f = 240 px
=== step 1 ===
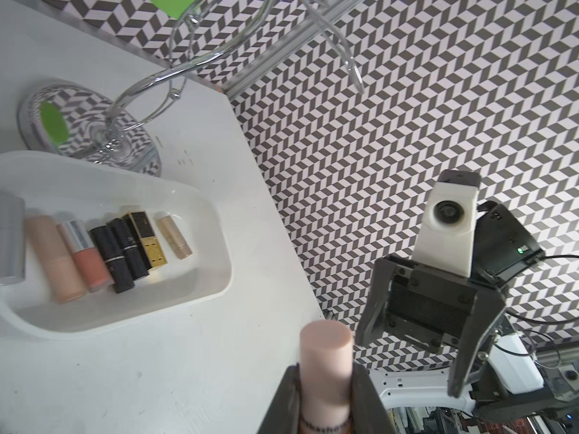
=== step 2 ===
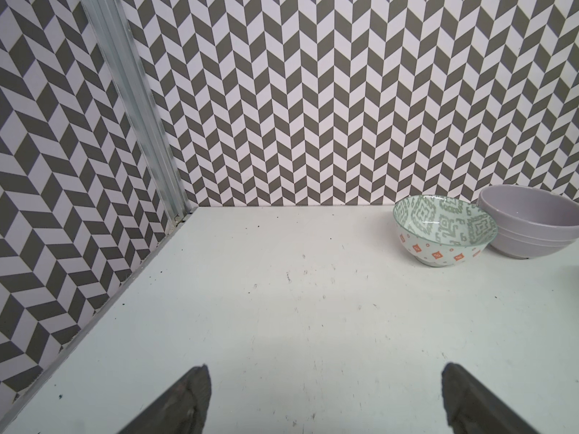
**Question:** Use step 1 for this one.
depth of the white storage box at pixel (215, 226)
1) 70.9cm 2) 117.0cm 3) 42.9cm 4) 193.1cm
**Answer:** 3) 42.9cm

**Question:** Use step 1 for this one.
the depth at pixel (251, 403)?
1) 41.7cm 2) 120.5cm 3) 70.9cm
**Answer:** 1) 41.7cm

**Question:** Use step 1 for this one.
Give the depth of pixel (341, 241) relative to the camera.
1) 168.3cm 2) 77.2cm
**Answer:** 2) 77.2cm

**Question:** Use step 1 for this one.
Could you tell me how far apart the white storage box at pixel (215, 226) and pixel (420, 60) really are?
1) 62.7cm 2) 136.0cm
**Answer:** 1) 62.7cm

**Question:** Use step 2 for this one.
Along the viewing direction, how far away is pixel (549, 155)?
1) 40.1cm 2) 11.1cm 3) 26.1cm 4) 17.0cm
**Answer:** 1) 40.1cm

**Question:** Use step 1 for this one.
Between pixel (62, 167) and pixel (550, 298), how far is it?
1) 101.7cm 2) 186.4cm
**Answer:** 1) 101.7cm

